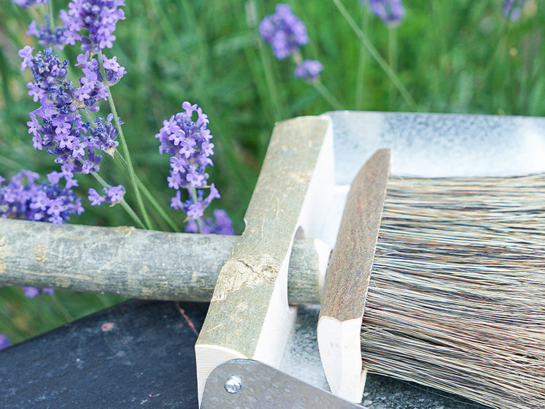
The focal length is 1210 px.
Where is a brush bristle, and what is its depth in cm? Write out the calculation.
Pixel: (475, 290)
Edges: (456, 178), (496, 408)
Size in the image = √((496 − 456)² + (408 − 178)²) = 233 px
True size ≈ 6.9 cm
Depth = focal length × true size / size in the image = 1210 × 6.9 / 233 = 35.8 cm
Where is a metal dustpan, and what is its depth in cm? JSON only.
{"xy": [285, 333], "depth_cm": 36.6}
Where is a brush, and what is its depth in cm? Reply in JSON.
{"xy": [377, 285], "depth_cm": 35.2}
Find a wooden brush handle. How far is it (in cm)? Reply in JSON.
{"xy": [125, 259], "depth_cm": 37.4}
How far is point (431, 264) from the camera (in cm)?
36.3
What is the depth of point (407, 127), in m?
0.42
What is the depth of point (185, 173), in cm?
37.7
